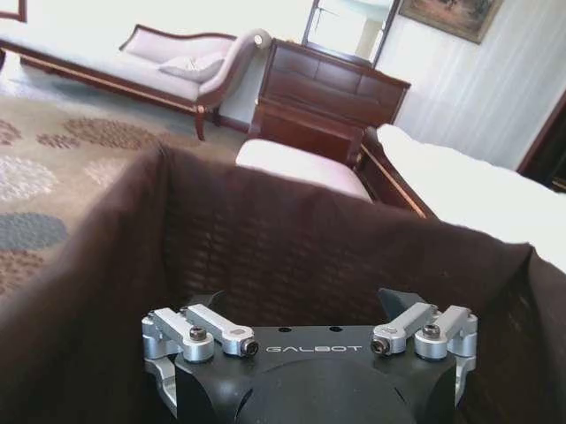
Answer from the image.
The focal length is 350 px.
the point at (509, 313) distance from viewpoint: 377 mm
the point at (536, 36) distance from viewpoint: 3081 mm
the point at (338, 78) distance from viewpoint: 2771 mm
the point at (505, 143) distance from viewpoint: 3475 mm
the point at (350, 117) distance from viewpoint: 2885 mm
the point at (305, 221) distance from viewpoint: 350 mm
